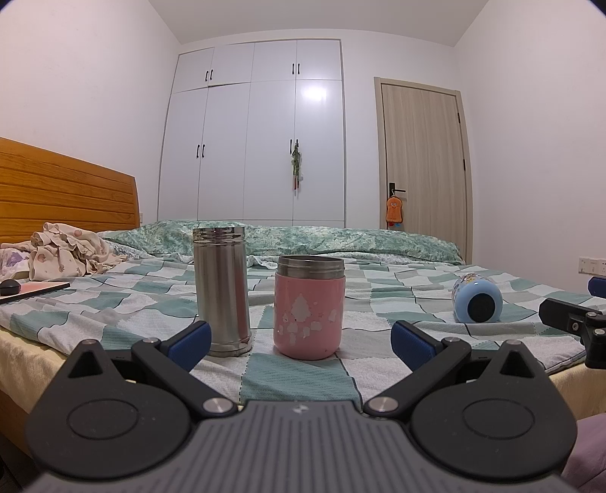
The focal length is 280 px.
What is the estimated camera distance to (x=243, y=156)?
2411 millimetres

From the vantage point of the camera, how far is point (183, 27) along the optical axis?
2.081 metres

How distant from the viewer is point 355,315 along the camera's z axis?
475 millimetres

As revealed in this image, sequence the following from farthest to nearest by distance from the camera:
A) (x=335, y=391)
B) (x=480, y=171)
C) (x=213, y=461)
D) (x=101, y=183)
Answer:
(x=480, y=171) → (x=101, y=183) → (x=335, y=391) → (x=213, y=461)

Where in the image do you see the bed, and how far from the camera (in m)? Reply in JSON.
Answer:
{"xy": [379, 288], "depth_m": 0.674}

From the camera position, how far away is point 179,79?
2.393 metres

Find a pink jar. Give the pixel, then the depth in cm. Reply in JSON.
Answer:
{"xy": [310, 312], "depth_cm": 29.6}

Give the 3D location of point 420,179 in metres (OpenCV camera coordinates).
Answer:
(1.069, -0.654, 2.351)

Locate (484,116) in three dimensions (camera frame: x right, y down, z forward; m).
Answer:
(1.660, -1.244, 1.979)

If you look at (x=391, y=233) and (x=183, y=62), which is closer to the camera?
(x=391, y=233)

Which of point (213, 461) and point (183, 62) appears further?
point (183, 62)

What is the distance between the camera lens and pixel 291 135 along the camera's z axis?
93.72 inches

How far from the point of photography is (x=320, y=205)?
240.4 cm

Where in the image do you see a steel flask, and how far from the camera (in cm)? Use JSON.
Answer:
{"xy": [222, 291], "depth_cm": 30.6}

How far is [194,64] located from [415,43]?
93.73 inches

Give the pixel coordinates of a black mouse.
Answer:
(10,287)

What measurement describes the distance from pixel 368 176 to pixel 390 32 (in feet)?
5.716

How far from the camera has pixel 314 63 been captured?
2327mm

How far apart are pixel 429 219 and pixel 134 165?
8.654 ft

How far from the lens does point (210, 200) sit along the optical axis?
96.28 inches

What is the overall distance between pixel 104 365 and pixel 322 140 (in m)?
2.532
